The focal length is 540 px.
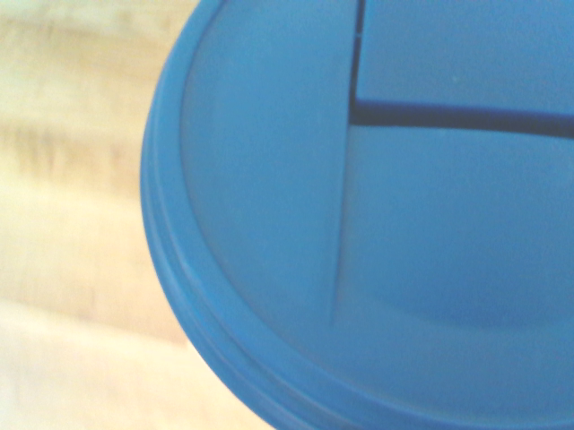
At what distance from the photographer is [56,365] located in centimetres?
38.7

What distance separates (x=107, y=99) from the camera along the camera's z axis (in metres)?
0.441

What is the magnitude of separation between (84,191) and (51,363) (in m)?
0.128

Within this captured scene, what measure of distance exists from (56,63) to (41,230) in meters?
0.141

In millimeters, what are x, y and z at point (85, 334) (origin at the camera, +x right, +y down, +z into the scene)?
(-145, 89, 393)

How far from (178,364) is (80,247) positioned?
115mm

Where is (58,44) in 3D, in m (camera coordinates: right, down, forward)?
(-0.190, -0.137, 0.454)

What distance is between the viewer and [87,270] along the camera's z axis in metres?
0.405

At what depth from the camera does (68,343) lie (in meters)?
0.391

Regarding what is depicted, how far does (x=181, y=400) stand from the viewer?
379 millimetres

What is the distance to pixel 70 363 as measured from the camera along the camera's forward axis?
388 mm

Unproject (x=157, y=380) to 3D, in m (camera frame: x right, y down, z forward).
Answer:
(-0.091, 0.120, 0.383)

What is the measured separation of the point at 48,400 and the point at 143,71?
0.851 ft

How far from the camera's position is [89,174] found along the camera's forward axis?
1.395 feet

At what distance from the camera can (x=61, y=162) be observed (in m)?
0.428

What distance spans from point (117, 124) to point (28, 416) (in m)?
0.223

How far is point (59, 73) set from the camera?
0.447 metres

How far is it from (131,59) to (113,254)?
0.163m
